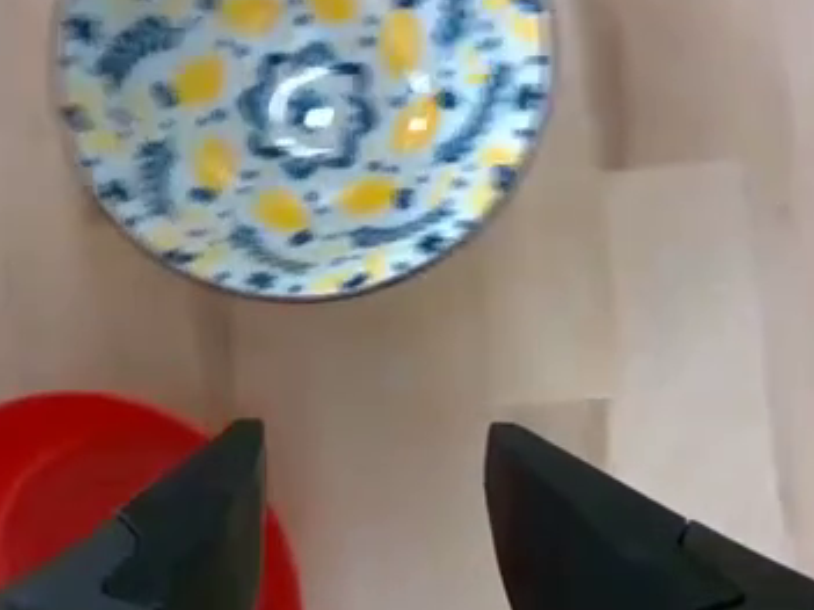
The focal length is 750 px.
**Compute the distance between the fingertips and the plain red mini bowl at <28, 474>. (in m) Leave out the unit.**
0.174

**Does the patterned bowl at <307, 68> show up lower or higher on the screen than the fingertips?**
higher

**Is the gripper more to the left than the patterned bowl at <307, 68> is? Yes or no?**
no

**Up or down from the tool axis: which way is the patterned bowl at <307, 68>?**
up

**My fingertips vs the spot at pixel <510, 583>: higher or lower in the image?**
higher

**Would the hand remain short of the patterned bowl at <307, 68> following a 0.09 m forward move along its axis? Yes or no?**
yes

